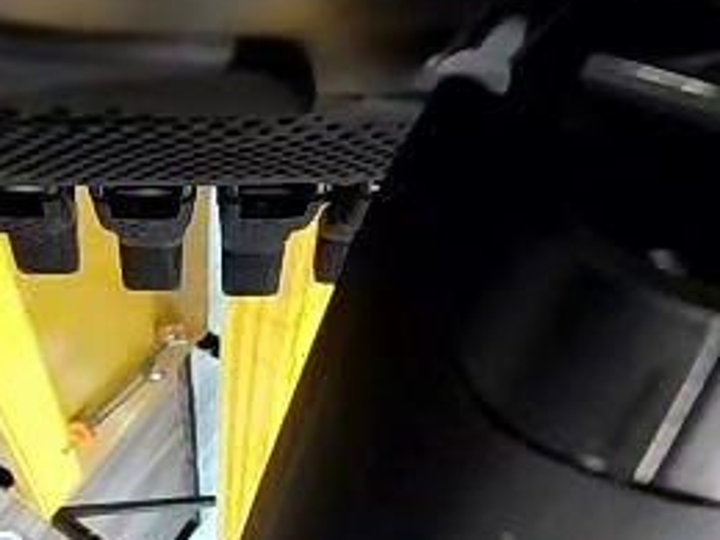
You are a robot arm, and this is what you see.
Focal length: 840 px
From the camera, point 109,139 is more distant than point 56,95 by 2 cm.
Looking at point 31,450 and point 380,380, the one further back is point 31,450.
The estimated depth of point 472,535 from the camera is 6 cm.
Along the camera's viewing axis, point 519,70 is 6 cm out.
